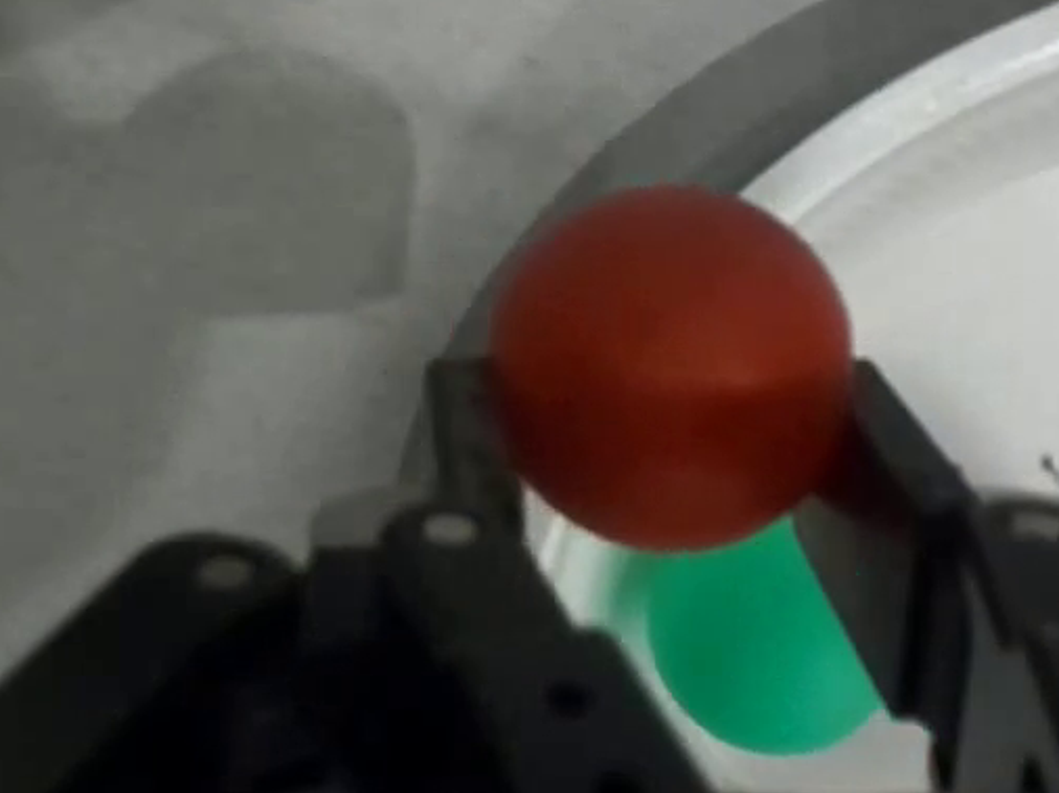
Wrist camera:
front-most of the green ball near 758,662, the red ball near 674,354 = red ball
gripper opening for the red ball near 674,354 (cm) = 3.6
